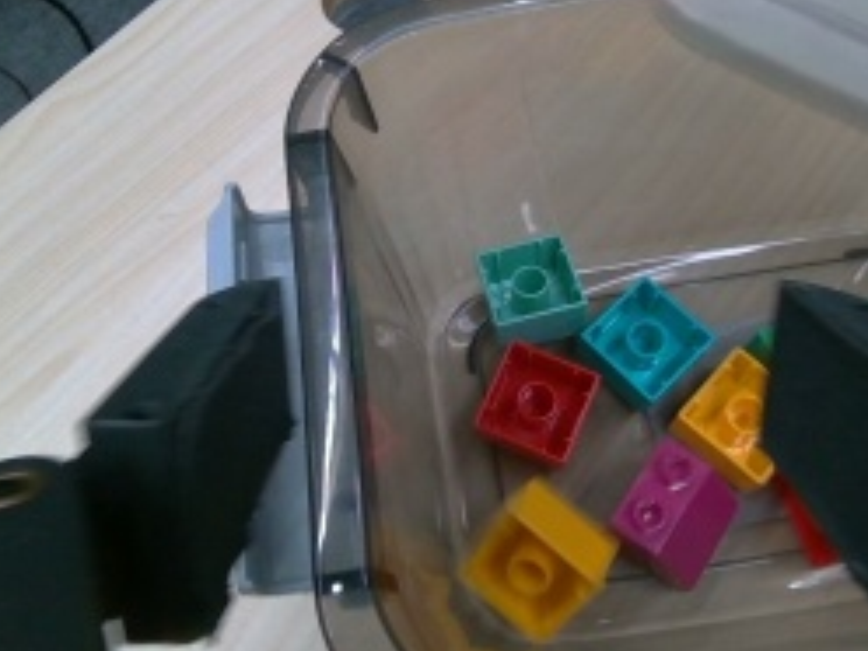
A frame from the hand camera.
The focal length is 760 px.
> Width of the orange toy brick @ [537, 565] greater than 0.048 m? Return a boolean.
False
